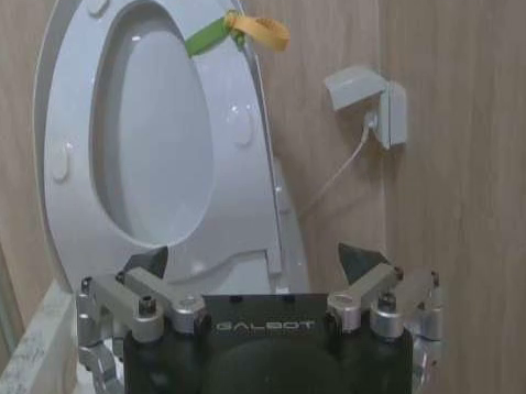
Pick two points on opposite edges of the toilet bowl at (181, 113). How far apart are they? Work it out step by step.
True span ~ 37.1 cm
Opposite edges: (35, 145), (262, 96)
Span in the image = sqrt((262 - 35)**2 + (145 - 96)**2) = 232 px
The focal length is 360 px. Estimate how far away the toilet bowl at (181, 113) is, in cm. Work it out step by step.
Depth = focal length * true span / span in the image = 360 * 37.1 / 232 = 57.6 cm
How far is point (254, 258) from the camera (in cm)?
59.2
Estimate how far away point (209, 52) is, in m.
0.558
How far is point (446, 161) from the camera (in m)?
0.611
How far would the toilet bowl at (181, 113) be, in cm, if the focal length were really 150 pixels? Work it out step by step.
Depth = focal length * true span / span in the image = 150 * 37.1 / 232 = 24.0 cm
